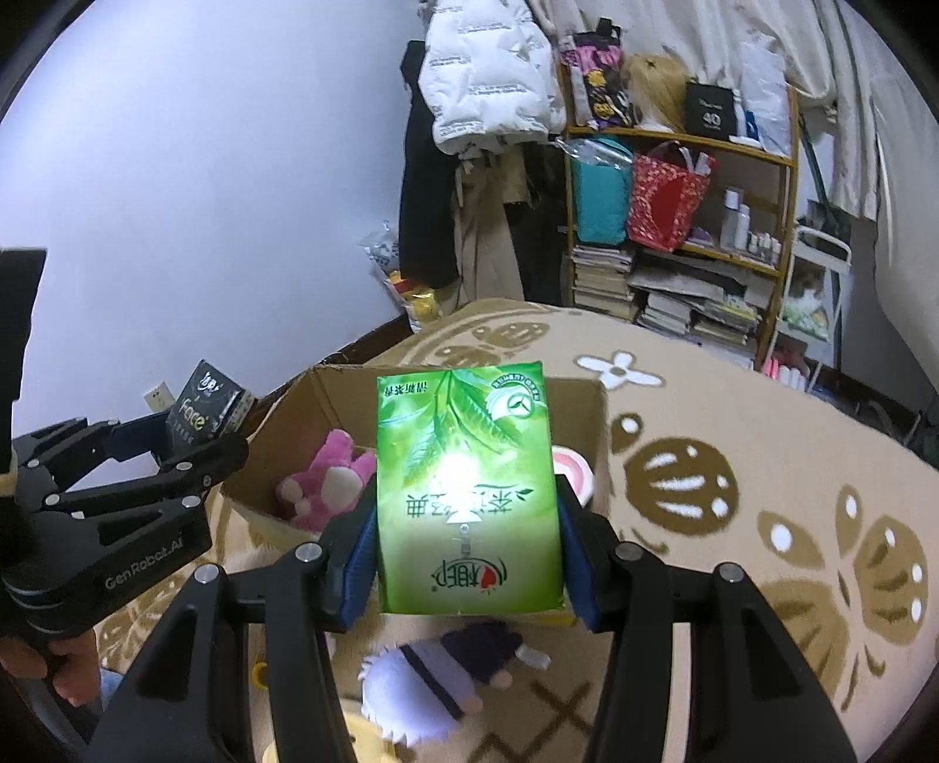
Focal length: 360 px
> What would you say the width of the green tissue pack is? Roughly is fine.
approximately 5 cm
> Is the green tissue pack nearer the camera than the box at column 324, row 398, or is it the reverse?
the green tissue pack
